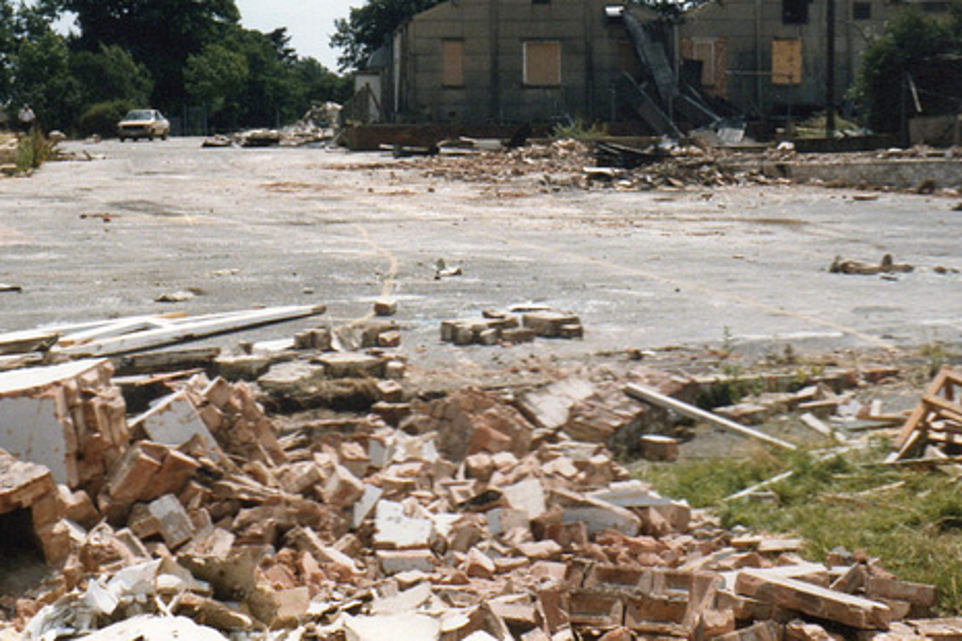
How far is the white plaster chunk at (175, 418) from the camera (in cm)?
554.7
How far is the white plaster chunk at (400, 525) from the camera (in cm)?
505.1
